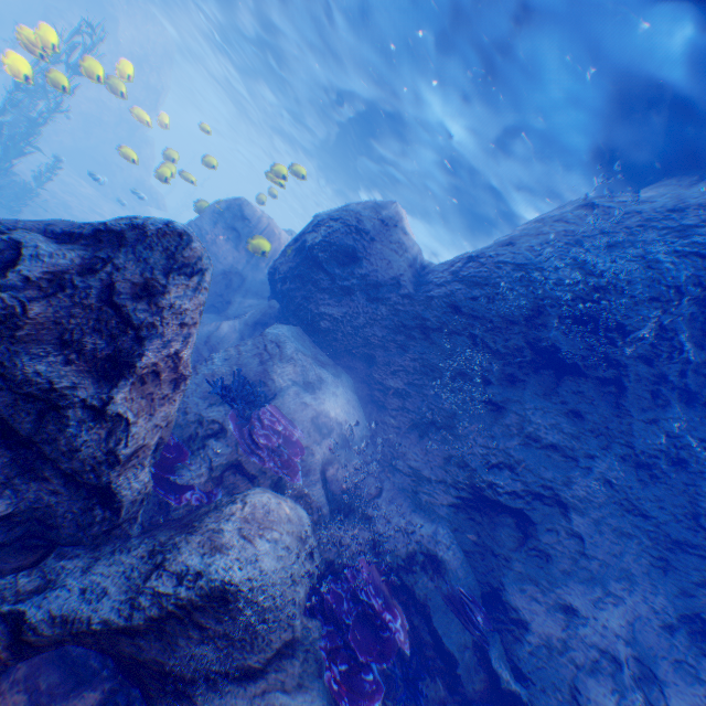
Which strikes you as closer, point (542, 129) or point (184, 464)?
point (184, 464)

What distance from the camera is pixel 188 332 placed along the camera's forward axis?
12.7ft

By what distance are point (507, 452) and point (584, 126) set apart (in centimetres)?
772

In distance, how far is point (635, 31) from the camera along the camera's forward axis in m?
6.09

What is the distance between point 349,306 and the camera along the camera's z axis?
300 inches

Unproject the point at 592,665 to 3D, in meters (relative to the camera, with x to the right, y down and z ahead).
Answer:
(3.25, 4.24, 4.79)

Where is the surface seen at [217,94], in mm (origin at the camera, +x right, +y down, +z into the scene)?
(-11981, -22935, 31297)

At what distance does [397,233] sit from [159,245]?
215 inches

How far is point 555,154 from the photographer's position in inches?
370

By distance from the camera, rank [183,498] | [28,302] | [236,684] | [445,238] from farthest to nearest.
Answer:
1. [445,238]
2. [183,498]
3. [236,684]
4. [28,302]

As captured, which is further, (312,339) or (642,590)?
(312,339)

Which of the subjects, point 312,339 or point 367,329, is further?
point 312,339

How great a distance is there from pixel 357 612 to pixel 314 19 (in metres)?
17.1

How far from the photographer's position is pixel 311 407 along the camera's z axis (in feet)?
22.6

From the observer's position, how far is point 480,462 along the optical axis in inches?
244

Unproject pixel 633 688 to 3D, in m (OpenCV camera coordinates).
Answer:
(3.75, 4.49, 4.71)

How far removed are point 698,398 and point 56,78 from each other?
1463cm

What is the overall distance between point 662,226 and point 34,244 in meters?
8.53

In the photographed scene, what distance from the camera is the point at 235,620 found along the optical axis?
3.41 meters

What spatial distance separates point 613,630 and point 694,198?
23.0 feet

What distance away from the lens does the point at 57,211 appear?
61.3ft

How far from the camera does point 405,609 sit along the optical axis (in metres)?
5.61

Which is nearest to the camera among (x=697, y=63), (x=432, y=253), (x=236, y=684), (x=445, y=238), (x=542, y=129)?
(x=236, y=684)
